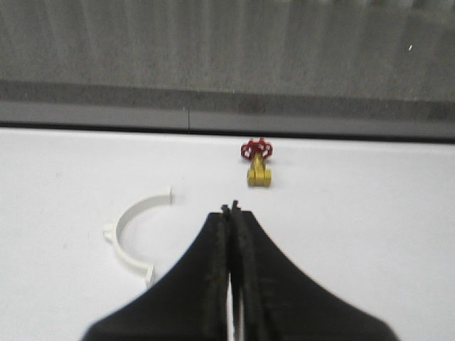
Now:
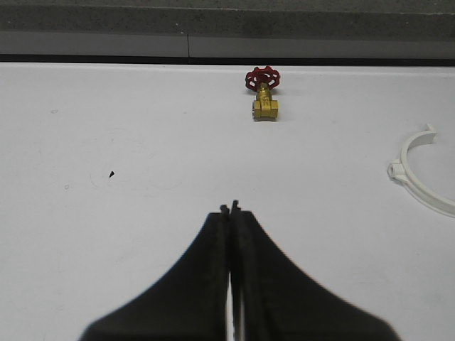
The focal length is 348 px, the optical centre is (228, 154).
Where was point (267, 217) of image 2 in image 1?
hidden
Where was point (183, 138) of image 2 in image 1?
[180, 205]
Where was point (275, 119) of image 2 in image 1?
[268, 187]
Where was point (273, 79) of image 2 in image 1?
[266, 151]
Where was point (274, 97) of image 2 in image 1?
[267, 167]
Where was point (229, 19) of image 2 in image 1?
[227, 98]
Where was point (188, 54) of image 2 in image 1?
[188, 127]
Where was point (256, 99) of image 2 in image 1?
[250, 168]
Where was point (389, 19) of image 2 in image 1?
[369, 102]
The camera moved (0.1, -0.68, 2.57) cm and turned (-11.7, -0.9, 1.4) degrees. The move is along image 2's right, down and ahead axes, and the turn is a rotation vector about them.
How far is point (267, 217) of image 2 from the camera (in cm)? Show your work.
In image 1: hidden, so can't triangulate
Estimated depth ~ 38.9 cm
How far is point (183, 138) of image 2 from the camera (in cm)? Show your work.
In image 1: (180, 205)
Lens distortion: small
With the camera's turn undone = (180, 205) rotated by (11.7, 0.9, -1.4) degrees = (186, 135)
Disparity in x = 186 - 183 = 3 px, too small to triangulate
Estimated depth ~ 46.4 cm
